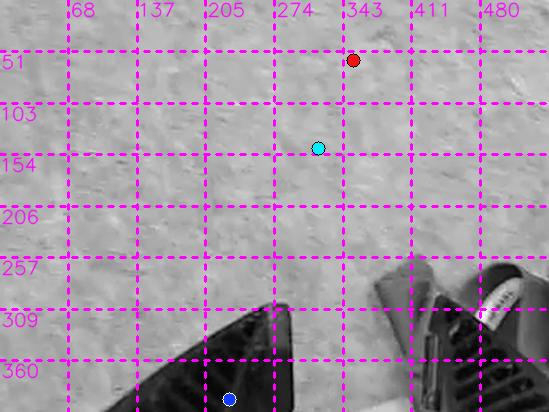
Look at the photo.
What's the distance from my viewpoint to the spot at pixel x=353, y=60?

Approximately 12.7 in

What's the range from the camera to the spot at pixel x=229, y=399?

Approximately 4.2 in

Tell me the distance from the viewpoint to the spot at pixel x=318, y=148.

Approximately 12.2 in

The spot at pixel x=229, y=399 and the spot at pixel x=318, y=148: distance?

Approximately 8.2 in

